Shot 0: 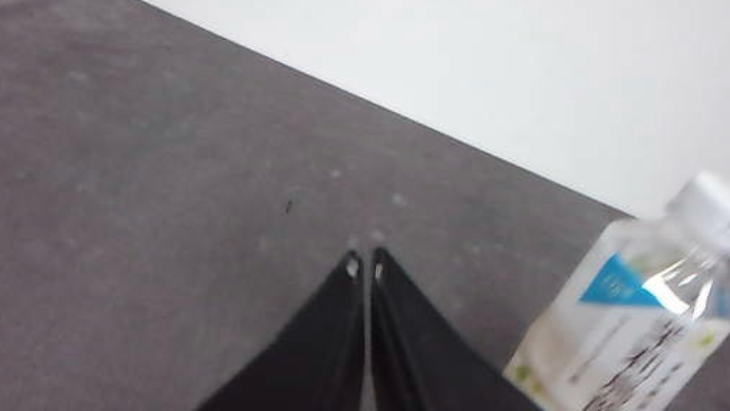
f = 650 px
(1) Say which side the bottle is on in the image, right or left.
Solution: Right
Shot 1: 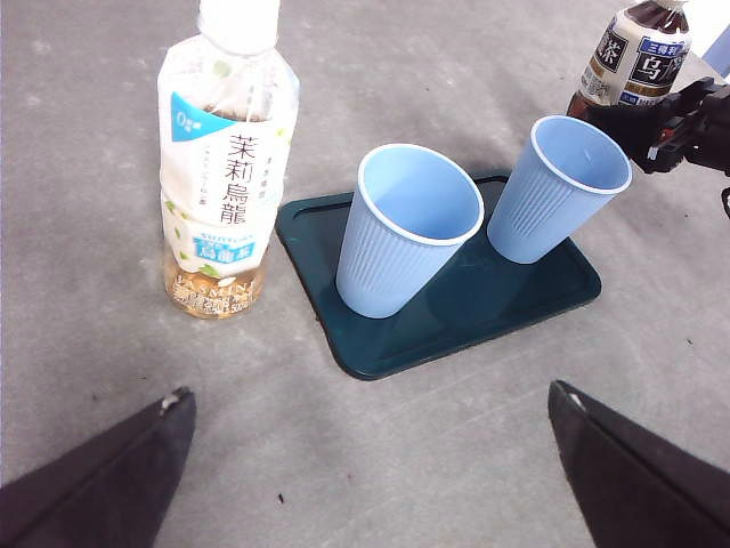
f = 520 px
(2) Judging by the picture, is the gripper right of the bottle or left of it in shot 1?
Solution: Right
